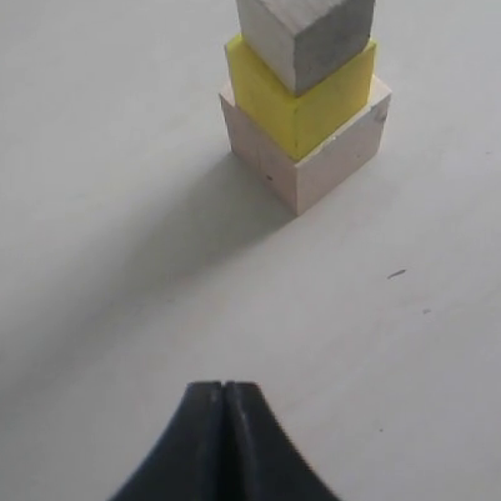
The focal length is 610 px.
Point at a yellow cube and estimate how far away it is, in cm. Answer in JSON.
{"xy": [297, 123], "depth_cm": 34.2}
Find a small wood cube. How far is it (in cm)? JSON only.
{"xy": [301, 183], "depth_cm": 40.7}
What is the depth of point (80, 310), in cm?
45.2
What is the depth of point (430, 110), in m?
0.467
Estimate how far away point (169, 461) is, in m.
0.086
